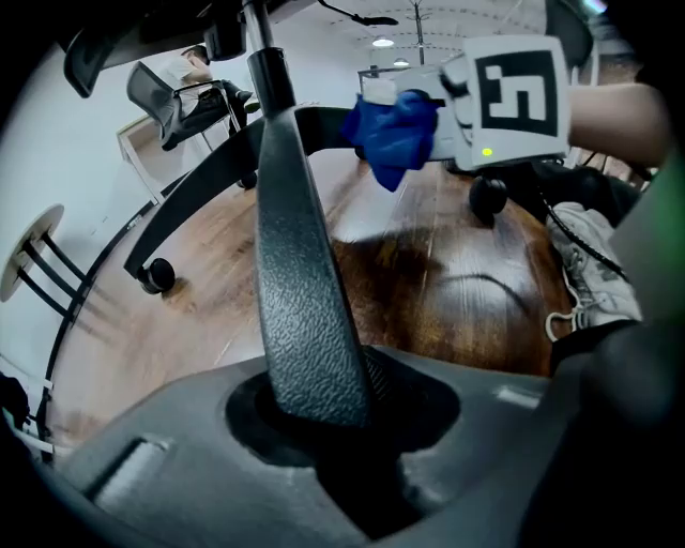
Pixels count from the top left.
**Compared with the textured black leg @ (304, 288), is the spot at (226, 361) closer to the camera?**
Nope

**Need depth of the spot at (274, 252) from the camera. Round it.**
It's roughly 8 cm from the lens.

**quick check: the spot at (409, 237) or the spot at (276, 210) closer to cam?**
the spot at (276, 210)

